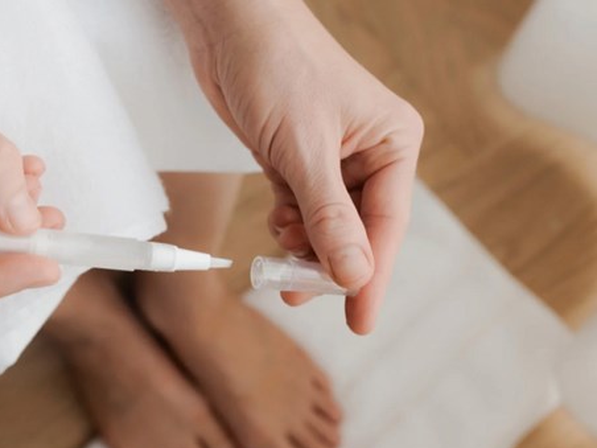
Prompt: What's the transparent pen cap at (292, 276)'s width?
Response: 1.4 cm

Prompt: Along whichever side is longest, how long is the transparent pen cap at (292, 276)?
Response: 4.4 cm

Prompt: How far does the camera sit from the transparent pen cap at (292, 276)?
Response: 53.5 cm

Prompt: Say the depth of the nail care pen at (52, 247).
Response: 48.6 cm

